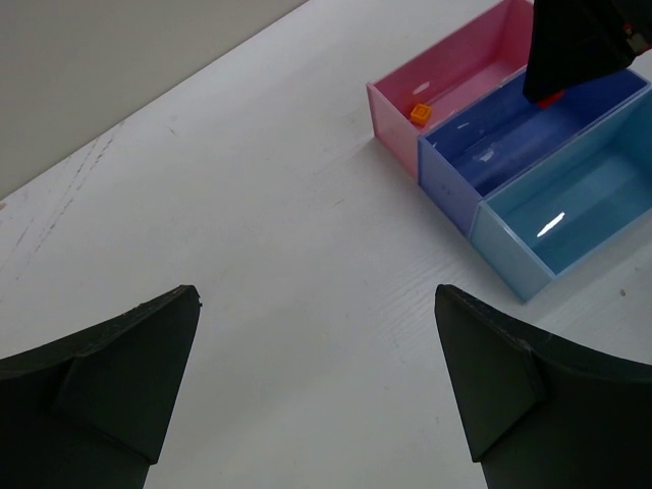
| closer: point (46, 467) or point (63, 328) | Point (46, 467) |
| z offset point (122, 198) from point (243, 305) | 8 cm |
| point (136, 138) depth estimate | 48 cm |
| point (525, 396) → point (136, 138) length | 51 cm |
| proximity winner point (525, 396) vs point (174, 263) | Point (525, 396) |
